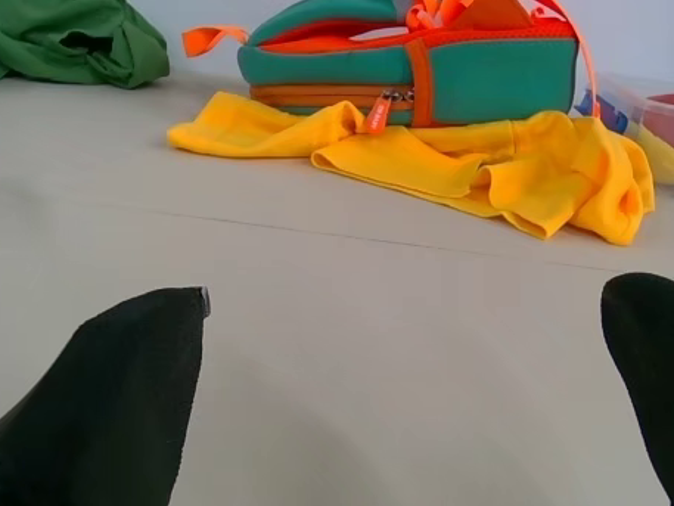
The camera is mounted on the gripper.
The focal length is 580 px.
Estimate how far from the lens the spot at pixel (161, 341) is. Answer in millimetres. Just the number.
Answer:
82
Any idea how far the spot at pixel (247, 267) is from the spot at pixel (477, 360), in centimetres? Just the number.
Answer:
10.3
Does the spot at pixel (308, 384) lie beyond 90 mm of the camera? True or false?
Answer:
True
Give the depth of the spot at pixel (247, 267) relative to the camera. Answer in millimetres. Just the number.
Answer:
246
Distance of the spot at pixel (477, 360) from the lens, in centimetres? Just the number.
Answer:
19.9
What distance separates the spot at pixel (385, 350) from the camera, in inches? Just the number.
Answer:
7.9
